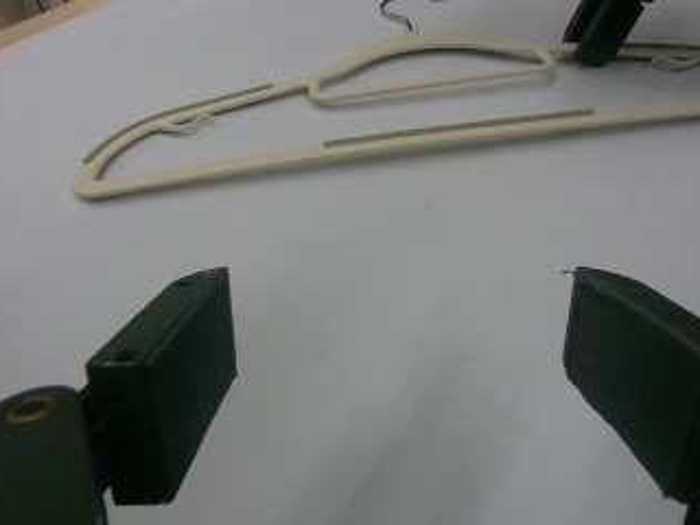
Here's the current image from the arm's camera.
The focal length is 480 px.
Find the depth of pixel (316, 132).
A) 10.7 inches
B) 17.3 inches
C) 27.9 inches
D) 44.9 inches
A

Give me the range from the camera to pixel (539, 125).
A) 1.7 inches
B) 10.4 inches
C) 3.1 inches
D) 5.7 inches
B

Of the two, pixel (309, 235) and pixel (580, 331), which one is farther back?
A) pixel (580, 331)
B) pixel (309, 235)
B

